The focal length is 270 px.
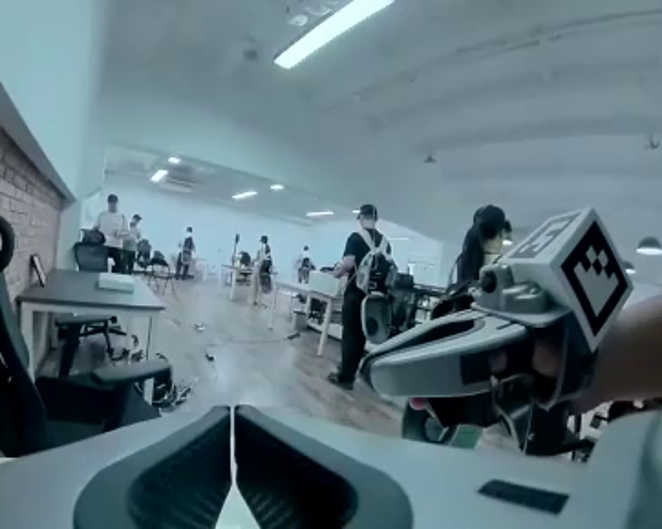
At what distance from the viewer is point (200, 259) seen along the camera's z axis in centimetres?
491.7

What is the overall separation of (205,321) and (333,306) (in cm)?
186.1

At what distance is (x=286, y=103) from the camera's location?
330.3 cm

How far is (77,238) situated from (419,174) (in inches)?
203.48

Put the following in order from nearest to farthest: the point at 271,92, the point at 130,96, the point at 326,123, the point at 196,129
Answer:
the point at 130,96 < the point at 196,129 < the point at 271,92 < the point at 326,123

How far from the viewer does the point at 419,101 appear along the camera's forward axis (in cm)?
344.4

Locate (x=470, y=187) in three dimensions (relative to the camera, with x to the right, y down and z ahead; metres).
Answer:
(2.661, -1.402, 5.284)

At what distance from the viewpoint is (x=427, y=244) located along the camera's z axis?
18.074ft

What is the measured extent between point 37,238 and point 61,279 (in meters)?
0.378

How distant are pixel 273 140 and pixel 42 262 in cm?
286.6

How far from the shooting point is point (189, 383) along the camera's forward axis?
1.943 metres

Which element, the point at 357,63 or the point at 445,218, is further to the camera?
the point at 445,218

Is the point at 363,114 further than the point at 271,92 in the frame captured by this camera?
Yes

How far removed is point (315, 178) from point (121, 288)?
293.3 cm

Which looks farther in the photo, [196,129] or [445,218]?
[445,218]

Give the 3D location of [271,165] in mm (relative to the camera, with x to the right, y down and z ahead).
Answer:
(-686, -1240, 3325)

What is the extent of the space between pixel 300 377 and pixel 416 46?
3.480 metres

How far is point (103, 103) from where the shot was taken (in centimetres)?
188.8

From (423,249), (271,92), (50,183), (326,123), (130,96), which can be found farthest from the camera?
(423,249)

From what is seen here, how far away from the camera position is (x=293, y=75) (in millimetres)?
2998

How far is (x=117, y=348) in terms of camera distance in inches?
77.97

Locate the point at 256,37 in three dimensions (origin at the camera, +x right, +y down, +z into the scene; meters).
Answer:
(-0.510, -2.081, 2.095)

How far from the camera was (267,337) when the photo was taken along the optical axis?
371.1cm
